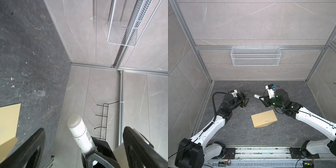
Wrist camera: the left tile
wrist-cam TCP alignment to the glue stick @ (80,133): Left by 5 mm / down by 38 mm.
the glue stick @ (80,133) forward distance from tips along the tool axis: 26 mm.
